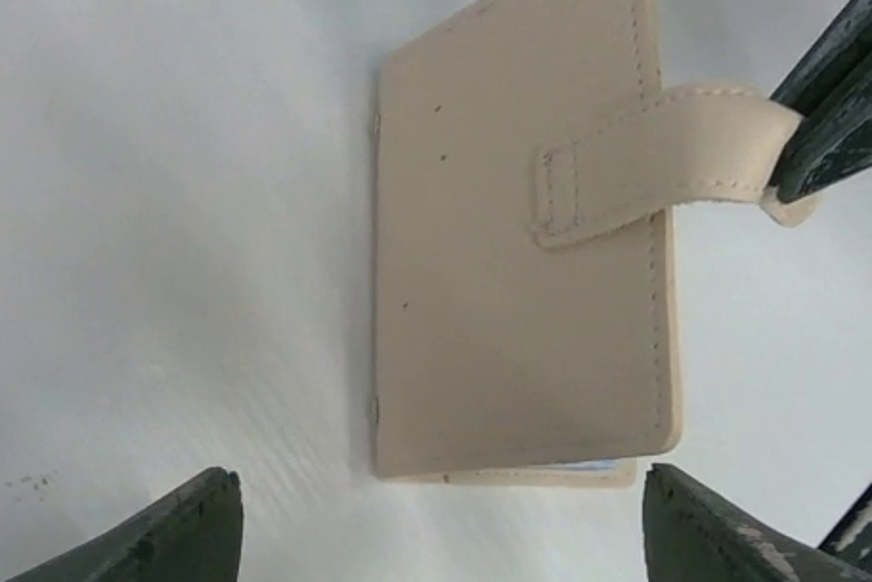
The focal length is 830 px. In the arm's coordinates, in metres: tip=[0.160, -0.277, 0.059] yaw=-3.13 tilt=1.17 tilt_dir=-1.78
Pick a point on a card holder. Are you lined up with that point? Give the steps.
Card holder: at (542, 150)
Spot straight below the gripper: (342, 508)
Error right in the image ≈ 0.020 m
Error up in the image ≈ 0.069 m
Image right, in the arm's axes = (cos(yaw), sin(yaw)) = (cos(-3.13), sin(-3.13)) = (-1.000, -0.012)
Image up, in the arm's axes = (-sin(yaw), cos(yaw)) = (0.012, -1.000)
Move = error right × image right + error up × image up = 0.020 × (-1.000, -0.012) + 0.069 × (0.012, -1.000) = (-0.019, -0.069) m
Target = tip + move = (0.160, -0.277) + (-0.019, -0.069) = (0.141, -0.346) m
Length of the move = √((-0.019)² + (-0.069)²) = 0.072 m
Lined up (within 0.02 m)? 0.072 ≥ 0.02, so no
